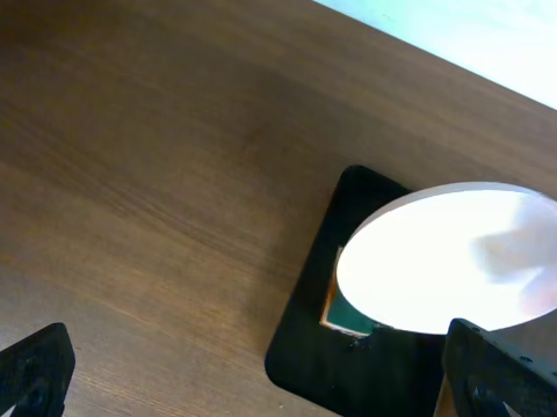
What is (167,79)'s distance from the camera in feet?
1.645

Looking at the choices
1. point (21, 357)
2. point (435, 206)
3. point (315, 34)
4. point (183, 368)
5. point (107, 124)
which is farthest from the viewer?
point (315, 34)

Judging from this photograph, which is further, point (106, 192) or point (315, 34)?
point (315, 34)

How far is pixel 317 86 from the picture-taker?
1.776ft

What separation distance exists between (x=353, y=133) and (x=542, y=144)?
0.992ft

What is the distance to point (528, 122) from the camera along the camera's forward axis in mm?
593

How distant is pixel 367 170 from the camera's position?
494 millimetres

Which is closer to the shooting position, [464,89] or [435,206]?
[435,206]

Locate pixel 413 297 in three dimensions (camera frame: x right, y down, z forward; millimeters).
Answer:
(121, 80, 343)

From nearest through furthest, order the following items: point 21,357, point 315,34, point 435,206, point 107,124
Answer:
point 21,357 < point 435,206 < point 107,124 < point 315,34

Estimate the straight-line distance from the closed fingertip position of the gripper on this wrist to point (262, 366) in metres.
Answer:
0.352

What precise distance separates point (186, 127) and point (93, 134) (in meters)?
0.115

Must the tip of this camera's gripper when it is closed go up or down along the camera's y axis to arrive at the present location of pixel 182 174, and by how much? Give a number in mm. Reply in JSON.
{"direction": "up", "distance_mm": 77}

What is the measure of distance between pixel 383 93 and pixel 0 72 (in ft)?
1.699

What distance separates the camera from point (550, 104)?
0.610 meters

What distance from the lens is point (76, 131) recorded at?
17.96 inches

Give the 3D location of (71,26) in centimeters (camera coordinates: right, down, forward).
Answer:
(-28.4, -25.0, 49.9)

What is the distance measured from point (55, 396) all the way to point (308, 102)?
1.622 feet

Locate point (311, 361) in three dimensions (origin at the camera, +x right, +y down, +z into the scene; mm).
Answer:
(37, 174, 427)

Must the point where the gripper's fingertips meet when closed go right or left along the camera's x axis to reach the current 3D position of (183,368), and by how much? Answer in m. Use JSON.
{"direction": "left", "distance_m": 0.097}

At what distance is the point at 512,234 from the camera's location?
0.301m

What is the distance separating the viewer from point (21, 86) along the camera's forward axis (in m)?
0.461

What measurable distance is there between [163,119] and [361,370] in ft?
1.281

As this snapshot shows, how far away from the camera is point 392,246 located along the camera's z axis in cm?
30.7

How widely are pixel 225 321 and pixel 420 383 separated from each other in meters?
0.237

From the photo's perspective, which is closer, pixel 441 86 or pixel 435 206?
pixel 435 206

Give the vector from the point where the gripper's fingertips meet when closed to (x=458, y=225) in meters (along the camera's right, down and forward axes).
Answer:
(0.144, -0.021, 0.201)
